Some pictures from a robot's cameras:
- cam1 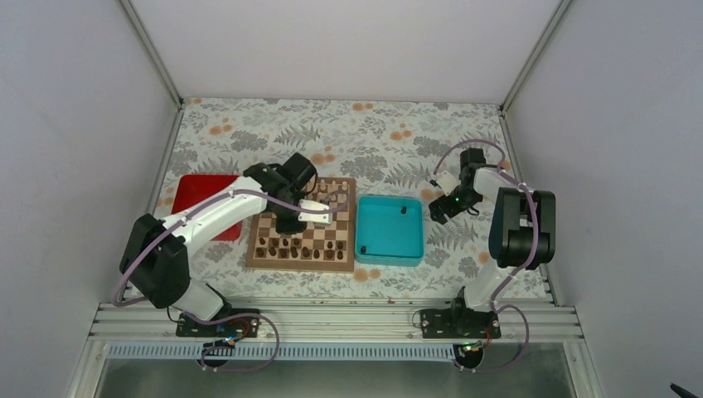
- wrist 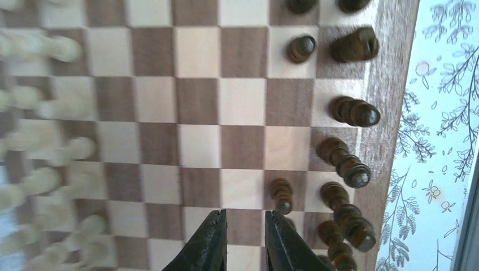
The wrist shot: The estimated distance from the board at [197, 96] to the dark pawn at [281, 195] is 8 cm.
